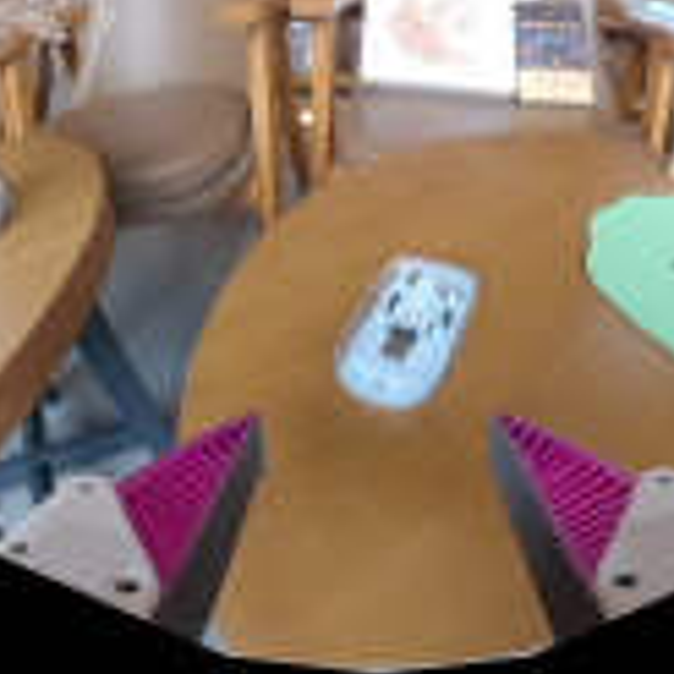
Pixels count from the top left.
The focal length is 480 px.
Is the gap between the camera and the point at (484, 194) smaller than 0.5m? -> Yep.
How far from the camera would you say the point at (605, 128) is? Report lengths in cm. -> The camera is 67.7cm from the point at (605, 128).
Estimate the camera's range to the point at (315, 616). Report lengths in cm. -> The camera is 18.2cm from the point at (315, 616).
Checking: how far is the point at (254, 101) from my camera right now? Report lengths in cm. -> It's about 70.5cm away.
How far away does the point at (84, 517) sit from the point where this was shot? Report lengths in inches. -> The camera is 3.6in from the point at (84, 517).
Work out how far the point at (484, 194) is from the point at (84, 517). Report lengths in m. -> Approximately 0.377m.
